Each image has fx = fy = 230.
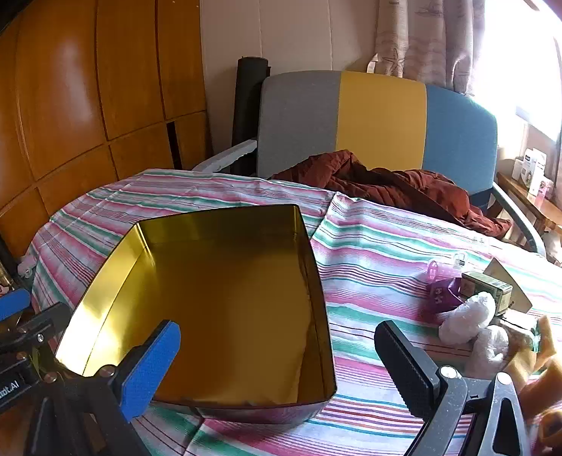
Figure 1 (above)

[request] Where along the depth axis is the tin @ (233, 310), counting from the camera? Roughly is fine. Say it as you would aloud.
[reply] Twenty-four centimetres
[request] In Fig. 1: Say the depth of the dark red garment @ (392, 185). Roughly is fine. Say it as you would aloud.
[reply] Fifty-four centimetres
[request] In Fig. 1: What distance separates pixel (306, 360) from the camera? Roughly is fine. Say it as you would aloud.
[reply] Nineteen centimetres
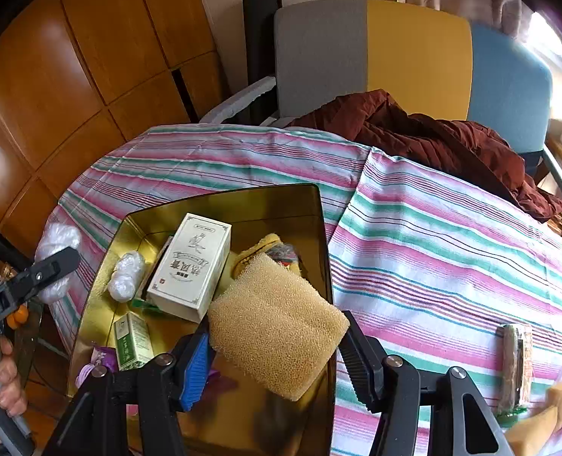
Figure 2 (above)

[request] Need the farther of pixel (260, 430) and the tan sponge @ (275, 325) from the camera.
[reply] Pixel (260, 430)
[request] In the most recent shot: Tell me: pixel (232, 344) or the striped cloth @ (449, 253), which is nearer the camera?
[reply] Pixel (232, 344)
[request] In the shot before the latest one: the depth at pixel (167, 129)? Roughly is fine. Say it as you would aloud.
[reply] One hundred seven centimetres
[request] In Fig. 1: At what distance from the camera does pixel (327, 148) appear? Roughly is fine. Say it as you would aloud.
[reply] Ninety-three centimetres
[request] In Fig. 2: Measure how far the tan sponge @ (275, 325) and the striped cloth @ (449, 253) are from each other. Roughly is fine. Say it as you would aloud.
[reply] Twenty-four centimetres
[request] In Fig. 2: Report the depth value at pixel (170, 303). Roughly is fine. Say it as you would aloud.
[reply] Eighteen centimetres
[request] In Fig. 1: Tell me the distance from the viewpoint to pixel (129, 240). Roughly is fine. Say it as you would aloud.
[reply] Thirty-one centimetres
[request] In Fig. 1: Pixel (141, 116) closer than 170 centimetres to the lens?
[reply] Yep
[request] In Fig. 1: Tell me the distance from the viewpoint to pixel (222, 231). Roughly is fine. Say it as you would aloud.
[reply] Thirty-six centimetres
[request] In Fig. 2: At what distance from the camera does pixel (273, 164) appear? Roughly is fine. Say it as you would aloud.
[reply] Thirty-six centimetres
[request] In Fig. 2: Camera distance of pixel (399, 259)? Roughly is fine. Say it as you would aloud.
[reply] Twenty-two centimetres
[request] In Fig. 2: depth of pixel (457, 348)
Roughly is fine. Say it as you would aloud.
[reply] Fifteen centimetres
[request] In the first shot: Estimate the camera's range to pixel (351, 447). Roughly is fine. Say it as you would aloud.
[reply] Eleven centimetres
